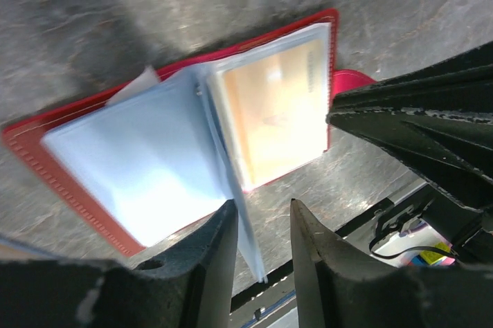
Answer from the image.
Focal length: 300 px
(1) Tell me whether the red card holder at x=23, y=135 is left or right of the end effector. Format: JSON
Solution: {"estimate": "left"}
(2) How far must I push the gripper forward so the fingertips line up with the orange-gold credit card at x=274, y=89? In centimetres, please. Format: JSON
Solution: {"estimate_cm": 4.9}
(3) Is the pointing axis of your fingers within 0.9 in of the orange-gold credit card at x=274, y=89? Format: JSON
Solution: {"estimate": false}
